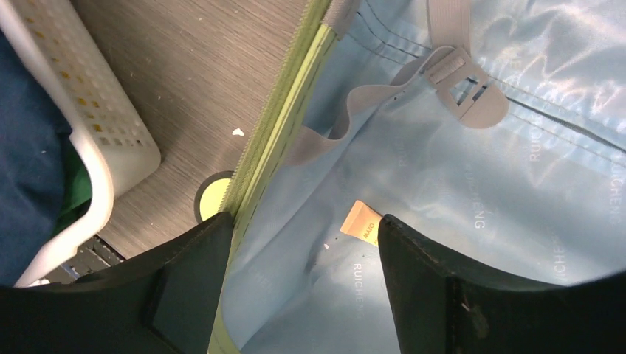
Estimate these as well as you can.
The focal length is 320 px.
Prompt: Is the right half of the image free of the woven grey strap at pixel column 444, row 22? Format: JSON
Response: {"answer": "no"}

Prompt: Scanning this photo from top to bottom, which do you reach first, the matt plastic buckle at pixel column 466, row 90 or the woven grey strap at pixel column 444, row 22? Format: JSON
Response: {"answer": "the woven grey strap"}

